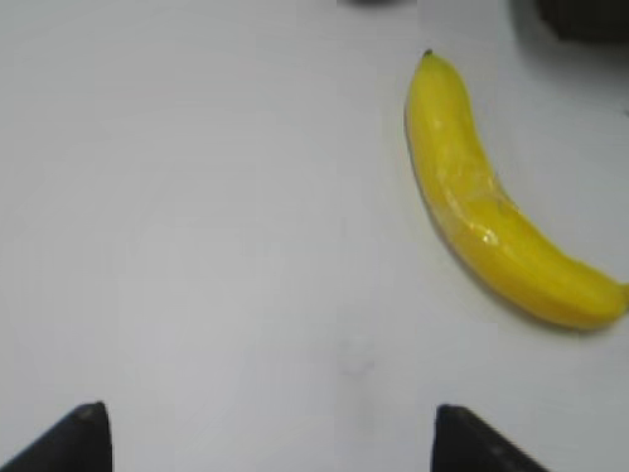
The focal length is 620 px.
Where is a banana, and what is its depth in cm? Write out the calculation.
Location: (496, 208)
Opposite edges: (407, 104), (595, 328)
Span in the image = √((595 − 407)² + (328 − 104)²) = 292 px
Physical span ≈ 16.5 cm
Depth = focal length × physical span / span in the image = 620 × 16.5 / 292 = 35.0 cm
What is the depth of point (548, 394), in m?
0.340
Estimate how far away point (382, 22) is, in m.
0.422
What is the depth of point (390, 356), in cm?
34.4
